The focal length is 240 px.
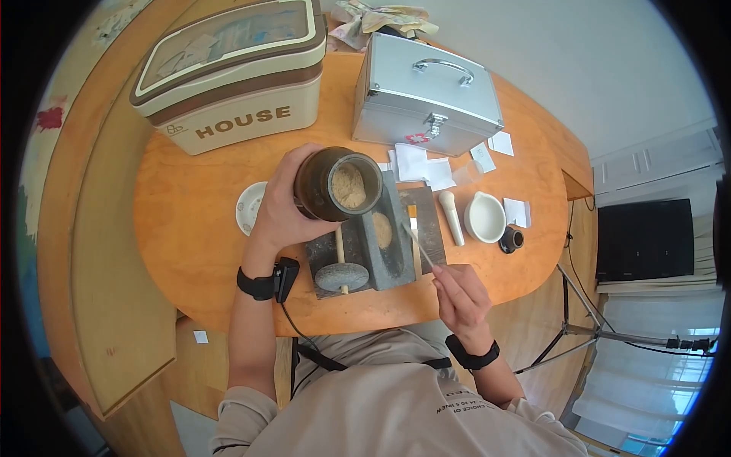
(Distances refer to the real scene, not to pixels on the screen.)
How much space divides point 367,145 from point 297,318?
0.336 metres

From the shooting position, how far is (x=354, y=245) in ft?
1.191

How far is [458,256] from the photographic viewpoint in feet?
1.475

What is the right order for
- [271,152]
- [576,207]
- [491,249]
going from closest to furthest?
[271,152], [491,249], [576,207]

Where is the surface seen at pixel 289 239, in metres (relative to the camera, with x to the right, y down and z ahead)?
(-0.105, 0.008, 0.276)

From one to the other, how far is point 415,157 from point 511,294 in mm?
381

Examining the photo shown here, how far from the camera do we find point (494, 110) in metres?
0.320

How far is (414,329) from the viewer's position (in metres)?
0.526

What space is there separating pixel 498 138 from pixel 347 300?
528mm

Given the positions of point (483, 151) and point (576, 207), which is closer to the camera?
point (483, 151)

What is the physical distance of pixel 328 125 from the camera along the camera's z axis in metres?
0.403

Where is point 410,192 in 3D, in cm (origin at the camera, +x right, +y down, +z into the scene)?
(6.2, -6.9, 39.3)

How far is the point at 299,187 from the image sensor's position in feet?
0.760

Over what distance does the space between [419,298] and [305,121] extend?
1.284 ft

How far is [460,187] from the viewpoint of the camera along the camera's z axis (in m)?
0.467

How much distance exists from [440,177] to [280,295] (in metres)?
0.360

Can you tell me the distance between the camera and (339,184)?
23.3 cm

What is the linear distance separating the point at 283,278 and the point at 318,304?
86 millimetres

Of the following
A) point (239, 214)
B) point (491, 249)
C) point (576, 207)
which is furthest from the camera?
point (576, 207)

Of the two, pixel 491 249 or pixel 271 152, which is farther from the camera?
pixel 491 249

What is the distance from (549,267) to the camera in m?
0.514

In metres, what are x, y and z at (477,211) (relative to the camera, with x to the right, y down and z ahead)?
(0.199, -0.042, 0.421)
